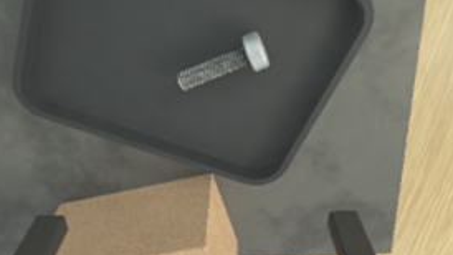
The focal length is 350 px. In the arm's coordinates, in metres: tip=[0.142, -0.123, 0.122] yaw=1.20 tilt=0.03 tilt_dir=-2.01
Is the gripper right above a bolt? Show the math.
Bolt: pixel (227, 63)
Where the gripper would land: (215, 74)
Error right in the picture: about 0.008 m
Error up in the picture: about 0.007 m
Picture right, in the arm's axes = (cos(yaw), sin(yaw)) = (cos(1.20), sin(1.20)) = (0.362, 0.932)
Picture up, in the arm's axes = (-sin(yaw), cos(yaw)) = (-0.932, 0.362)
Move = error right * picture right + error up * picture up = 0.008 * (0.362, 0.932) + 0.007 * (-0.932, 0.362) = (-0.004, 0.010) m
Target = tip + move = (0.142, -0.123) + (-0.004, 0.010) = (0.138, -0.113) m
Length of the move = sqrt((-0.004)^2 + 0.010^2) = 0.011 m
Lined up (within 0.02 m)? 0.011 < 0.02, so yes
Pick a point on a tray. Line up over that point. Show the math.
Tray: pixel (169, 15)
Where the gripper would land: (215, 74)
Error right in the picture: about -0.028 m
Error up in the picture: about 0.033 m
Picture right, in the arm's axes = (cos(yaw), sin(yaw)) = (cos(1.20), sin(1.20)) = (0.362, 0.932)
Picture up, in the arm's axes = (-sin(yaw), cos(yaw)) = (-0.932, 0.362)
Move = error right * picture right + error up * picture up = -0.028 * (0.362, 0.932) + 0.033 * (-0.932, 0.362) = (-0.041, -0.014) m
Target = tip + move = (0.142, -0.123) + (-0.041, -0.014) = (0.101, -0.137) m
Length of the move = sqrt((-0.041)^2 + (-0.014)^2) = 0.043 m
Lined up before the move (within 0.02 m)? 0.043 >= 0.02, so no
